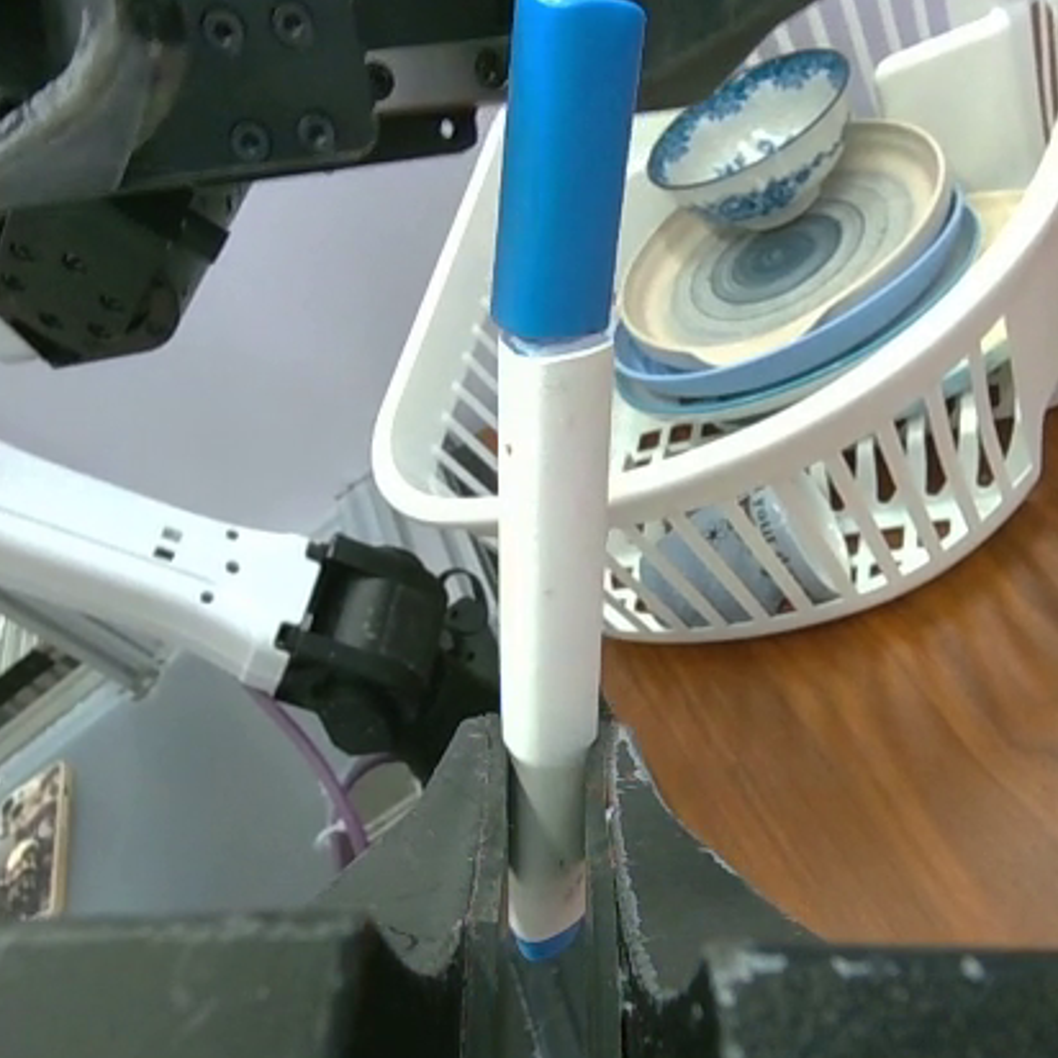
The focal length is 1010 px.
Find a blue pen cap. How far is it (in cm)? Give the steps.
Pixel: (566, 168)
Endpoints: (504, 164), (625, 174)
Size in the image = sqrt((625 - 504)^2 + (174 - 164)^2) = 121 px
Real size: about 1.2 cm
Distance from the camera = focal length * real size / size in the image = 1010 * 1.2 / 121 = 10.0 cm
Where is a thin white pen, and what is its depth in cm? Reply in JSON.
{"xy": [553, 553], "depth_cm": 11.5}
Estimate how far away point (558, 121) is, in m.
0.09
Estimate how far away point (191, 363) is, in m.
0.70
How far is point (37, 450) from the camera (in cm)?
70.3
